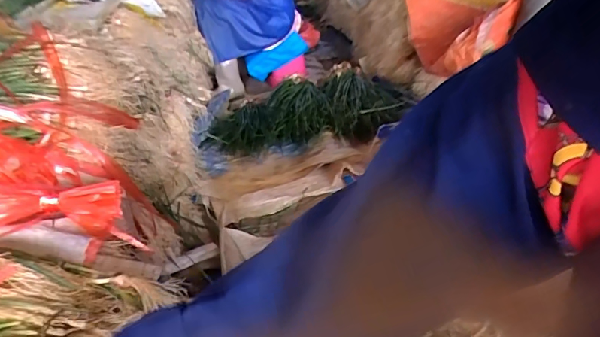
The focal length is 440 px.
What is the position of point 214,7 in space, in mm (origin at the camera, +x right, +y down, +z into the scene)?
(-382, -718, 1972)

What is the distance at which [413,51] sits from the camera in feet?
6.327

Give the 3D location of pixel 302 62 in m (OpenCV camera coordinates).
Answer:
(0.016, -0.658, 2.726)

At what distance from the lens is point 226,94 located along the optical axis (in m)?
1.874

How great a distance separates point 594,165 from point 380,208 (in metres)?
0.116

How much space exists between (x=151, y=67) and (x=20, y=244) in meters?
0.657

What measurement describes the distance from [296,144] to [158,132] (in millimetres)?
657

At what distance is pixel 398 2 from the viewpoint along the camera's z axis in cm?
200.2

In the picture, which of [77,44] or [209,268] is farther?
[209,268]

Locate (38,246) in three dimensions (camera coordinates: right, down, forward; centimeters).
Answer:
(-36.4, 10.8, 61.4)

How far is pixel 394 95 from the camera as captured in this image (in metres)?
1.751

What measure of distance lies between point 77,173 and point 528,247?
734mm

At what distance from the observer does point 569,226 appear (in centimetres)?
24.0

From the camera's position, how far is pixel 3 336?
1.585 feet

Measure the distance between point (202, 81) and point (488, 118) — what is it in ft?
5.268

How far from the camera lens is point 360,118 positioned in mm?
1617

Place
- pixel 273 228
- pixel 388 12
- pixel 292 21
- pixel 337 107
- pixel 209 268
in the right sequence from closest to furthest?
pixel 209 268, pixel 273 228, pixel 337 107, pixel 388 12, pixel 292 21

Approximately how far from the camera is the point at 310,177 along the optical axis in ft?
4.694

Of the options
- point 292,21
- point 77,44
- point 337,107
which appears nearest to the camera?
point 77,44

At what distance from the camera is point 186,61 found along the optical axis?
4.970 ft

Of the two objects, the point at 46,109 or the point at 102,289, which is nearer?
the point at 102,289

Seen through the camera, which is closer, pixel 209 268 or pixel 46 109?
pixel 46 109

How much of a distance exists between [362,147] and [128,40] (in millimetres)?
830
